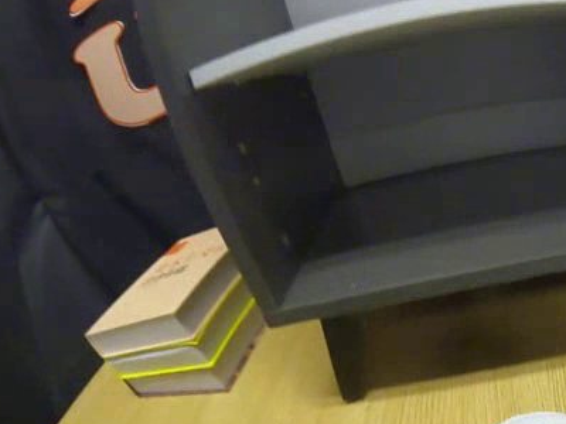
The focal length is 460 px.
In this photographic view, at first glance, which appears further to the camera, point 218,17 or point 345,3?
point 345,3

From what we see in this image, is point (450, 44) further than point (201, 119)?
Yes

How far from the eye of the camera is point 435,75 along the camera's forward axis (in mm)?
473

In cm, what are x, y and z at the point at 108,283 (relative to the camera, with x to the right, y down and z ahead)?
(-38.4, 14.3, 94.9)

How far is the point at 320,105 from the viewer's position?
1.714 ft

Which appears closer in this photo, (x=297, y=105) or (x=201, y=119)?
(x=201, y=119)

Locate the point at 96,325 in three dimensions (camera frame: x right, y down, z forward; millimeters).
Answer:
(-222, 127, 495)

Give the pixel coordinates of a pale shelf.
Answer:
(443, 20)

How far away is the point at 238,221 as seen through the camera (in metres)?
0.302

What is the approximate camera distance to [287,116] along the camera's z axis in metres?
0.432

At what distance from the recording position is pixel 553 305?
343mm

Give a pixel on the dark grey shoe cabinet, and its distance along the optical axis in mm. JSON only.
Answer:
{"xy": [443, 246], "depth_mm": 303}

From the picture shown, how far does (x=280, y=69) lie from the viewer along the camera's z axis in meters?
0.368

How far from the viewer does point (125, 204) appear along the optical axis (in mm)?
885

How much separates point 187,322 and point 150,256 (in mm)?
515

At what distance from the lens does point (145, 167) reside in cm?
84.4

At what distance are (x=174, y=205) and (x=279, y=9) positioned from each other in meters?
0.482

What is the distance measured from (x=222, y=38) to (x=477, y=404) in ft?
1.188

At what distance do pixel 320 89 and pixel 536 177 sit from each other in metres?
0.263
